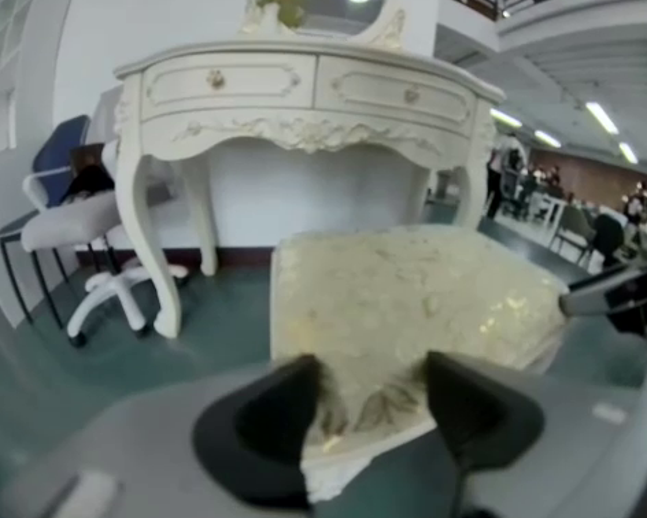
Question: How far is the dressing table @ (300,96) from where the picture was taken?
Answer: 359 mm

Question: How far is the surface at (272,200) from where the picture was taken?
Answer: 859 mm

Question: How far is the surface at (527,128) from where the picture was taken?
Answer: 3119 mm

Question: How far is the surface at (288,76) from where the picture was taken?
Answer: 336 mm

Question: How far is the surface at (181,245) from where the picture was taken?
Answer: 921 mm

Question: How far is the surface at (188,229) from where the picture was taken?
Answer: 882 mm

